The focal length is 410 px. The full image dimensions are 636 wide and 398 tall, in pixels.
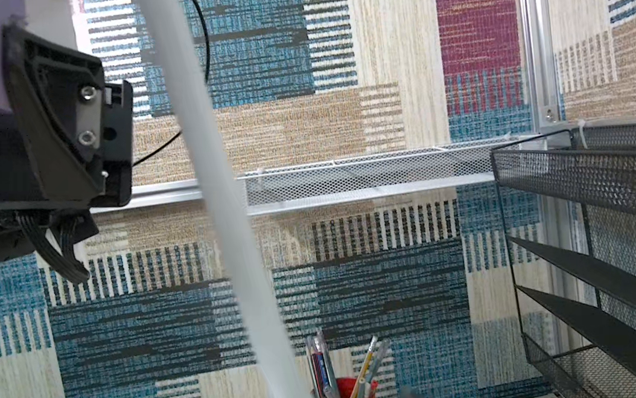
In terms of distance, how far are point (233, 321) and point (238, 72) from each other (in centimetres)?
37.7

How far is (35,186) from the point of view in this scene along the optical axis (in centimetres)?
17.9

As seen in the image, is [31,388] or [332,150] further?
[31,388]

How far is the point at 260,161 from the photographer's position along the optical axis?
0.661m

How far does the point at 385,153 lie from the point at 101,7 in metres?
0.480

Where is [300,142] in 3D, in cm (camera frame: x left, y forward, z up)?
(2.6, 65.7, 8.6)

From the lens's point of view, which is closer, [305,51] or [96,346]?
[305,51]

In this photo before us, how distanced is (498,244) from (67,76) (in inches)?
25.63

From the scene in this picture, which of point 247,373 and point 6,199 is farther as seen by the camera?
point 247,373

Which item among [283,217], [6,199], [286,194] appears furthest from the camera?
[283,217]

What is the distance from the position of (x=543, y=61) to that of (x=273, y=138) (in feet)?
1.470

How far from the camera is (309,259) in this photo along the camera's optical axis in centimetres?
68.0

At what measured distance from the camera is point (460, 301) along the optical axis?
685 millimetres

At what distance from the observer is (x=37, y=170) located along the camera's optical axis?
0.550 feet

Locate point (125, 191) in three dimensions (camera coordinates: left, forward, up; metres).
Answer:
(0.100, 0.224, 0.004)

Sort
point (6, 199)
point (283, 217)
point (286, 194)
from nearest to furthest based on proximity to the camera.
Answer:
point (6, 199), point (286, 194), point (283, 217)

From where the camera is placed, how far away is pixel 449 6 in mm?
632

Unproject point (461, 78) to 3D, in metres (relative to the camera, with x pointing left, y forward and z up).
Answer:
(-0.238, 0.645, 0.185)

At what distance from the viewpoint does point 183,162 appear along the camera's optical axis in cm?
65.6

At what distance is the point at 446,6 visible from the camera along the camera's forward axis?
632 mm

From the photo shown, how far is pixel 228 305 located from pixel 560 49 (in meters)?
0.645

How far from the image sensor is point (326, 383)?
1.815ft

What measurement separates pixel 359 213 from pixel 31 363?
572 millimetres
